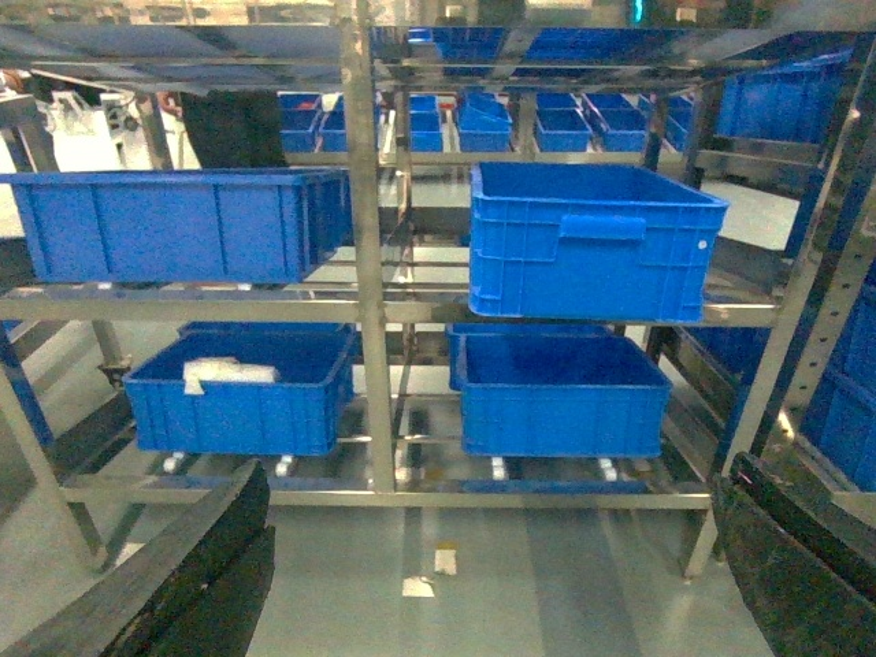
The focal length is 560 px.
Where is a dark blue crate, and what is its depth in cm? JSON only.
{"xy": [288, 416], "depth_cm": 112.0}
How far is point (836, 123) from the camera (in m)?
0.745
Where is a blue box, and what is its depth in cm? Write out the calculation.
Position in the image: (607, 242)
Opposite edges: (472, 239), (712, 244)
Size in pixels = sqrt((712 - 472)^2 + (244 - 239)^2) = 240 px
True size ≈ 30.8 cm
Depth = focal length * true size / size in pixels = 560 * 30.8 / 240 = 71.9 cm
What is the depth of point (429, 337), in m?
1.822
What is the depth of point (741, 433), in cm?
97.9
